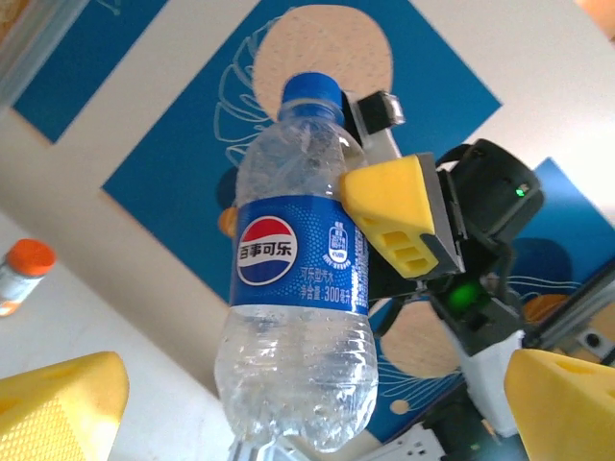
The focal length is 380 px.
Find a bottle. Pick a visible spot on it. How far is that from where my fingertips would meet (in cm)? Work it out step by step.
Where the fingertips would meet: at (314, 370), depth ≈ 9.4 cm
Bottle: at (298, 367), depth ≈ 12.7 cm
Ahead = object depth - fingertip depth = 12.7 - 9.4 = 3.3 cm
Right of the fingertips ≈ -0.5 cm
Down from the fingertips ≈ 1.1 cm
Distance = sqrt(ahead^2 + right^2 + down^2) = sqrt(3.3^2 + (-0.5)^2 + 1.1^2) = 3.5 cm
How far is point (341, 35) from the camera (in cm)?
63.4
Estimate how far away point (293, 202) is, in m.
0.141
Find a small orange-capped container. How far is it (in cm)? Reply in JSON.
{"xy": [29, 261], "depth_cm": 48.5}
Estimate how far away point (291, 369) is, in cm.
12.7
